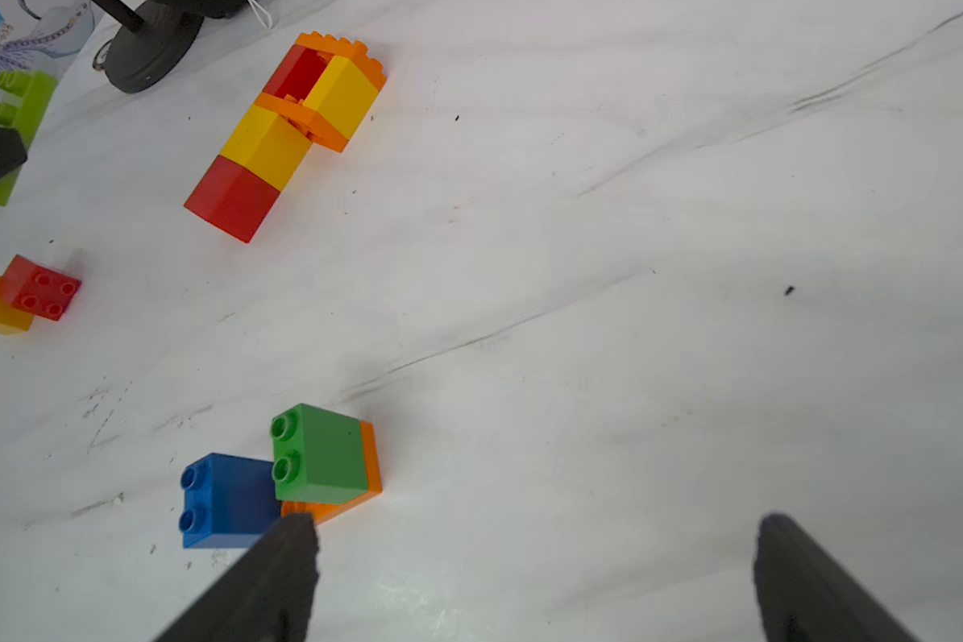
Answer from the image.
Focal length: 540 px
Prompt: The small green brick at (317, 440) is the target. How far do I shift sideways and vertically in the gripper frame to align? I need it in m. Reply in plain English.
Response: Aligning the claw with the small green brick at (317, 440) in the gripper frame takes 0.09 m left and 0.08 m down.

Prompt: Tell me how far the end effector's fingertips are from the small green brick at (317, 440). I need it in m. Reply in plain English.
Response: The fingertips are 0.16 m from the small green brick at (317, 440).

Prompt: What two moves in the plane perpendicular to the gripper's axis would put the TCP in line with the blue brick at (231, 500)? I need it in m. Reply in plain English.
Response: The sideways and vertical offset from the gripper's axis to the blue brick at (231, 500) is 0.13 m left and 0.11 m down.

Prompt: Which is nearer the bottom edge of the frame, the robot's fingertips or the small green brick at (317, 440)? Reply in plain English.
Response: The robot's fingertips are nearer the bottom of the frame than the small green brick at (317, 440).

